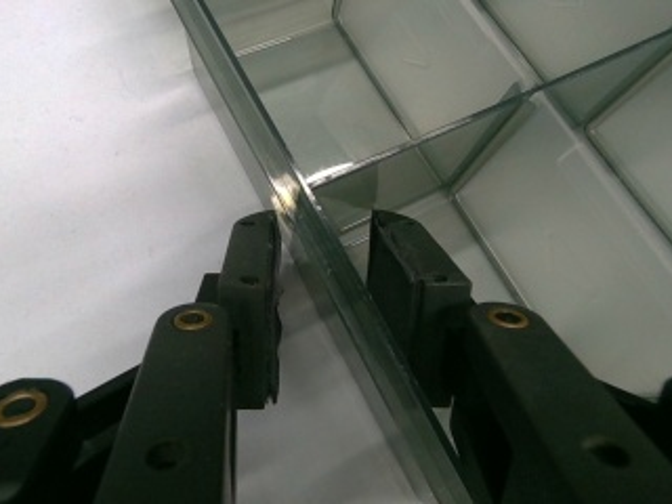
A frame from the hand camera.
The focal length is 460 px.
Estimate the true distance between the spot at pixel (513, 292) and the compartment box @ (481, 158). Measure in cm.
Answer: 3.6 cm
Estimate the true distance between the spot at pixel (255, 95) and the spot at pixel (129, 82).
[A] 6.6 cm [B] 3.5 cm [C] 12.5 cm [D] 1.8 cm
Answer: A
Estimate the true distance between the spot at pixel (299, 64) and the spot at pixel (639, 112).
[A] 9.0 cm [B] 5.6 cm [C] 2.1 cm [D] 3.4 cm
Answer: A
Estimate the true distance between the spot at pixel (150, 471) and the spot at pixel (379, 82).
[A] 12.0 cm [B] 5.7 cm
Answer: A
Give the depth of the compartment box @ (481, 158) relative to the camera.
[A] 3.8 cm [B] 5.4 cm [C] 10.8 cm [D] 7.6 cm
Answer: C
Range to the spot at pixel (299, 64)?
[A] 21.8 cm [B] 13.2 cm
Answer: B
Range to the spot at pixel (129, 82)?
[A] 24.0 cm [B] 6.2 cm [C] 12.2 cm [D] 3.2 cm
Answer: C
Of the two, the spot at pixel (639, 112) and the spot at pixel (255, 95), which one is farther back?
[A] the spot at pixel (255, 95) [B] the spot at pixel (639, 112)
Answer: B
